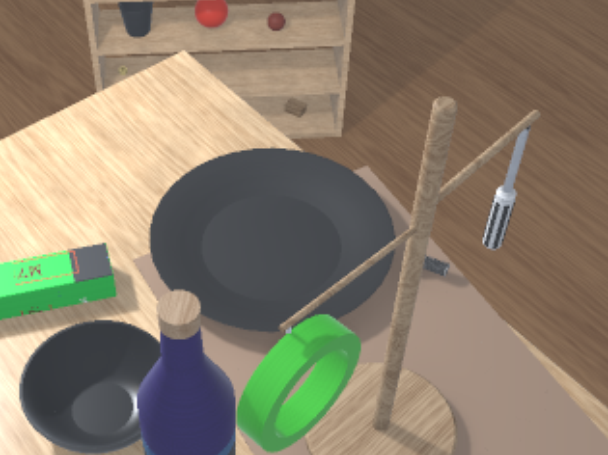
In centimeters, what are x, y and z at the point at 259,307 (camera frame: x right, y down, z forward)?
(-4.6, 8.3, 105.9)

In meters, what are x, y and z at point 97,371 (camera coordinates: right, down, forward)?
(-0.206, 0.143, 0.998)

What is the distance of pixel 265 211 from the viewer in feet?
3.795

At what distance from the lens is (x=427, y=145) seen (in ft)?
2.275

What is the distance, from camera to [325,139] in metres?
2.608

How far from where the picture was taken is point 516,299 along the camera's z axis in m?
2.288

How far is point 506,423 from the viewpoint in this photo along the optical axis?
0.990 meters

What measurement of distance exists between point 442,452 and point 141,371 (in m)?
0.299

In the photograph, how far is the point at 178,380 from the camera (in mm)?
727

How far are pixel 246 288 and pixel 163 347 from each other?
14.67 inches

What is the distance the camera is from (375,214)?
3.736 feet

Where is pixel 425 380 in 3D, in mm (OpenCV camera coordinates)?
(118, 150, 1001)

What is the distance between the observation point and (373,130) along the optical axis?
2.639 metres

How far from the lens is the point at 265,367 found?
67.2 centimetres
